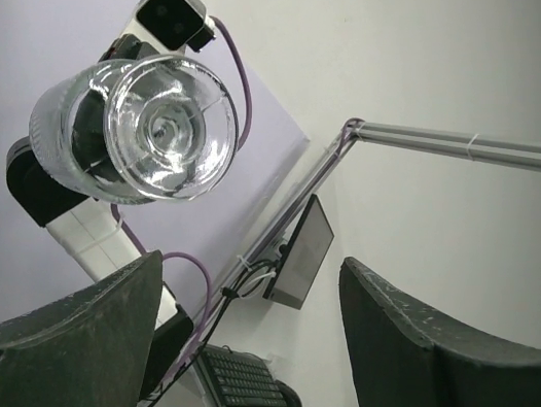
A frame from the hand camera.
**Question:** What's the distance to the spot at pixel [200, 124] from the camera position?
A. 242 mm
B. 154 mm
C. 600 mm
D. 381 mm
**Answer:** B

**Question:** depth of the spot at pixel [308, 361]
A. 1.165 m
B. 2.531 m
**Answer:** A

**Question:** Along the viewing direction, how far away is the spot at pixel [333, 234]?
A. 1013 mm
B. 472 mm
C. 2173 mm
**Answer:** A

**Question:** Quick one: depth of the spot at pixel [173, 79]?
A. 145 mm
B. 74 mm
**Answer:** A

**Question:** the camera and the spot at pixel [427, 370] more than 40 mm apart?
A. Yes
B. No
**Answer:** A

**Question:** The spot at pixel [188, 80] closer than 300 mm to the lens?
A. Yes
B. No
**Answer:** A

